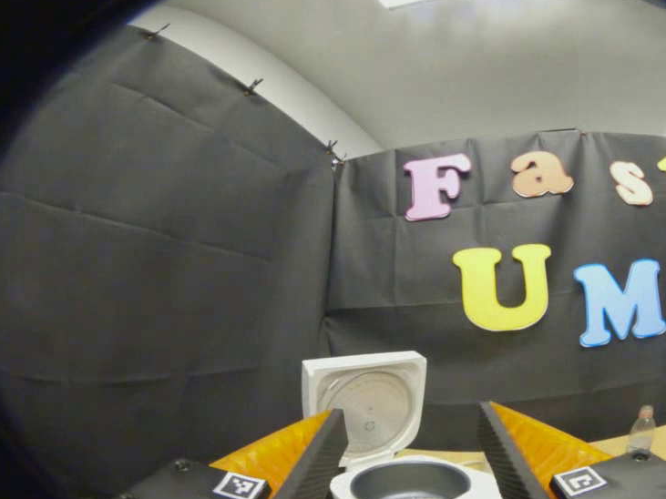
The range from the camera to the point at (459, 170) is 1.129 m.
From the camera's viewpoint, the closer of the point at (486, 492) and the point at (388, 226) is the point at (486, 492).
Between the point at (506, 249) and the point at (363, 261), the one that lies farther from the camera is the point at (363, 261).
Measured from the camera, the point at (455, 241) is 1.011 m away.
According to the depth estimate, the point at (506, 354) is 0.768 m from the camera.
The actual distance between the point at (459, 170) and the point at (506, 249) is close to 0.461 m.
